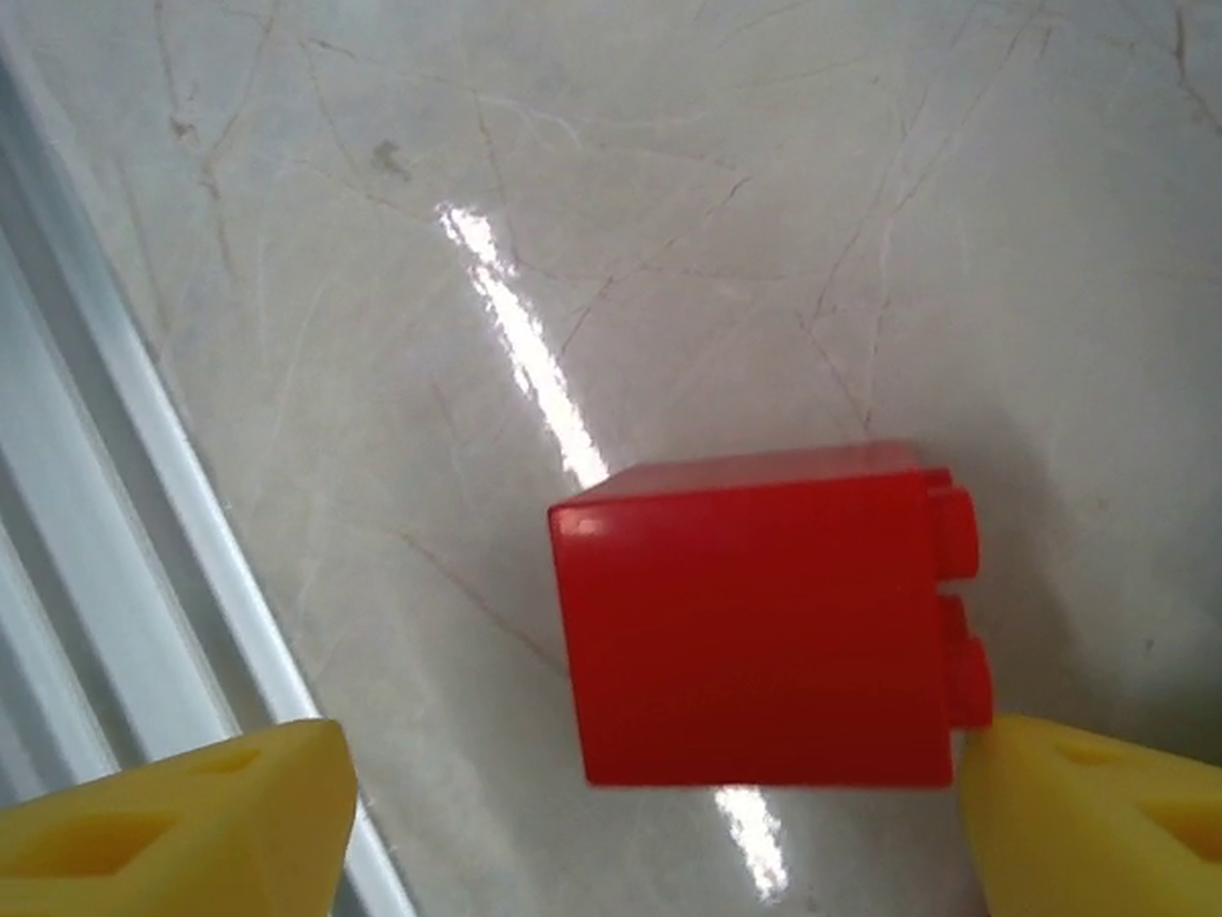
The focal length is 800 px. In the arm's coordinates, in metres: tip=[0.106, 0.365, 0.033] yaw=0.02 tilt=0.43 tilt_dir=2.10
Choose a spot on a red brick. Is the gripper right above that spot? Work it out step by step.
Red brick: at (763, 619)
Spot straight below the gripper: (653, 759)
Gap right in the image ≈ 0.013 m
Gap up in the image ≈ 0.020 m
Image right, in the arm's axes = (cos(yaw), sin(yaw)) = (cos(0.02), sin(0.02)) = (1.000, 0.020)
Image up, in the arm's axes = (-sin(yaw), cos(yaw)) = (-0.020, 1.000)
Move = gap right × image right + gap up × image up = 0.013 × (1.000, 0.020) + 0.020 × (-0.020, 1.000) = (0.013, 0.020) m
Target = tip + move = (0.106, 0.365) + (0.013, 0.020) = (0.119, 0.385) m
Length of the move = √(0.013² + 0.020²) = 0.024 m
Lined up (within 0.02 m)? 0.024 ≥ 0.02, so no
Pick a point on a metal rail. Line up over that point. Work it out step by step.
Metal rail: at (62, 476)
Spot straight below the gripper: (653, 759)
Gap right in the image ≈ -0.113 m
Gap up in the image ≈ 0.029 m
Image right, in the arm's axes = (cos(yaw), sin(yaw)) = (cos(0.02), sin(0.02)) = (1.000, 0.020)
Image up, in the arm's axes = (-sin(yaw), cos(yaw)) = (-0.020, 1.000)
Move = gap right × image right + gap up × image up = -0.113 × (1.000, 0.020) + 0.029 × (-0.020, 1.000) = (-0.114, 0.027) m
Target = tip + move = (0.106, 0.365) + (-0.114, 0.027) = (-0.008, 0.392) m
Length of the move = √((-0.114)² + 0.027²) = 0.117 m
Lined up before the move (within 0.02 m)? 0.117 ≥ 0.02, so no
